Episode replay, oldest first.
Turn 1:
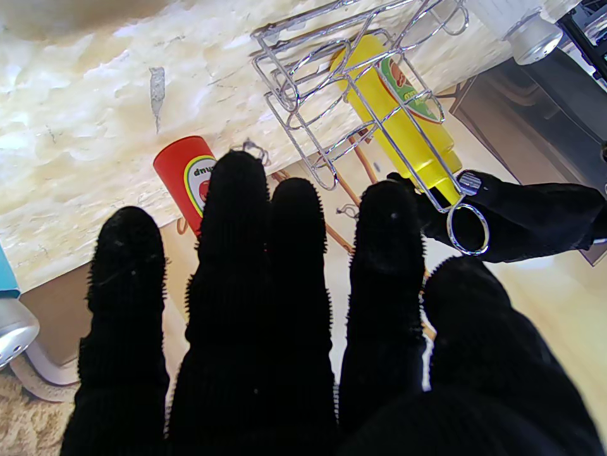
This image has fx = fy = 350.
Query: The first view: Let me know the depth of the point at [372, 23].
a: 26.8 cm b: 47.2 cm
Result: a
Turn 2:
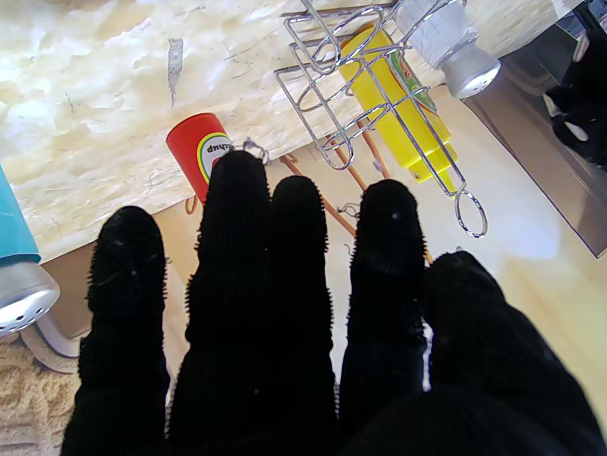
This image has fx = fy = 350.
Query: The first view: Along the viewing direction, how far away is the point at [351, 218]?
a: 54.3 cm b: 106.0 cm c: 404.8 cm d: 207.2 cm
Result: a
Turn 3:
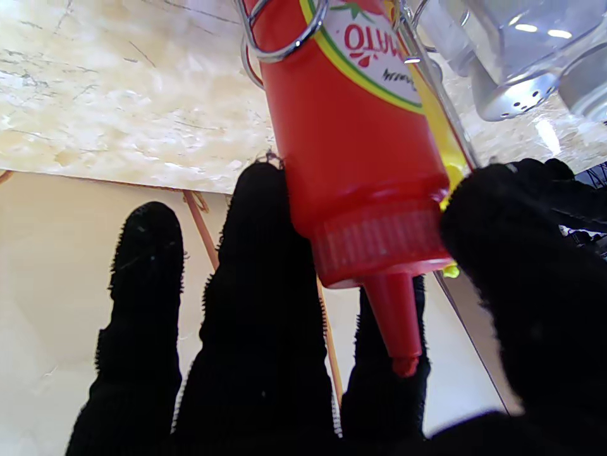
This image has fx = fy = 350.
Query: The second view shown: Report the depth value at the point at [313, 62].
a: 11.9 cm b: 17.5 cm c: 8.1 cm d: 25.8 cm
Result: d
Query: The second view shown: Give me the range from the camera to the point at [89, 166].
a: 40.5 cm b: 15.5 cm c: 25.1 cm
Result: c
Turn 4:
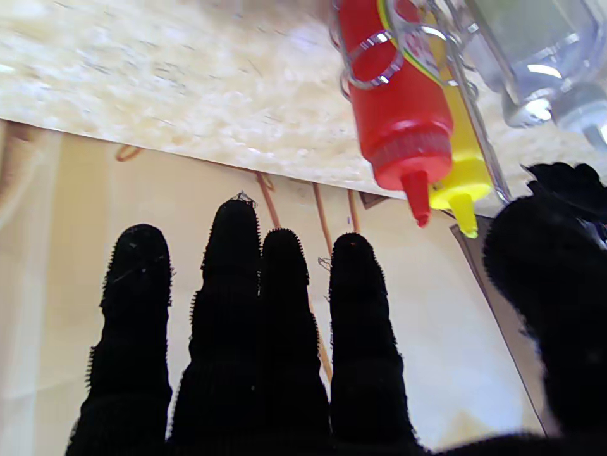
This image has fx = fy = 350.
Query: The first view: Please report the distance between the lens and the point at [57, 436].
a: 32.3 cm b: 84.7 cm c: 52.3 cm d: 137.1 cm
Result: a
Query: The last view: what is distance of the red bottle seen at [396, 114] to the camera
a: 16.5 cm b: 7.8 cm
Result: a
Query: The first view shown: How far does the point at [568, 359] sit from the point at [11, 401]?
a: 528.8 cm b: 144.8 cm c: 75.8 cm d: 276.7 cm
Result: c
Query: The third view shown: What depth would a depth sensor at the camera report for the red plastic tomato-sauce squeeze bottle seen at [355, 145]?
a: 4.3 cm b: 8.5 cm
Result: b
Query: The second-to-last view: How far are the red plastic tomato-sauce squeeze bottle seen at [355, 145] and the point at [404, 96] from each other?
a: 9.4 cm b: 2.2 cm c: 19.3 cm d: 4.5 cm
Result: b
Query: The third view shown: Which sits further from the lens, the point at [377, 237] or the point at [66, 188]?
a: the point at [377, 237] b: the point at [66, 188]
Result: b
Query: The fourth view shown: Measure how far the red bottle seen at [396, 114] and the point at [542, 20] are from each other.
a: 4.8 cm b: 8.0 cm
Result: b
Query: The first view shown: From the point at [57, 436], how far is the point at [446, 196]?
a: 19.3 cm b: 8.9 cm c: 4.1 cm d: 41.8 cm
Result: d
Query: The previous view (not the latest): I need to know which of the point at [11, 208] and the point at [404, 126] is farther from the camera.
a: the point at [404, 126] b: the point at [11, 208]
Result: b
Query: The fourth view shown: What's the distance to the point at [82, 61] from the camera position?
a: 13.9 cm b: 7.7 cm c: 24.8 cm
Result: c
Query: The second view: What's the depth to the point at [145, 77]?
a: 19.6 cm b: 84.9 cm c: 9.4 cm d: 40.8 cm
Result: a
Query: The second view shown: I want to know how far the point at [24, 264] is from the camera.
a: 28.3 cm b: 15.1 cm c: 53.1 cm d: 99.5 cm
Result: b
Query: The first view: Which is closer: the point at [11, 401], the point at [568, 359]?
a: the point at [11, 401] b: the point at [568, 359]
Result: a
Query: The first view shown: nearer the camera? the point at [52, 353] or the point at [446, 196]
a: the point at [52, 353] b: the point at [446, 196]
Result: b
